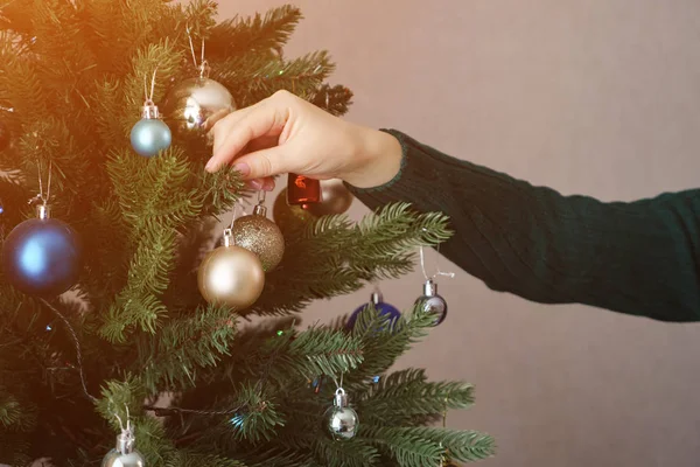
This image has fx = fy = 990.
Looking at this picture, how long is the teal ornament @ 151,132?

42 millimeters or so.

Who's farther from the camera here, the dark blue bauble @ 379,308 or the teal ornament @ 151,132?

The dark blue bauble, by depth.

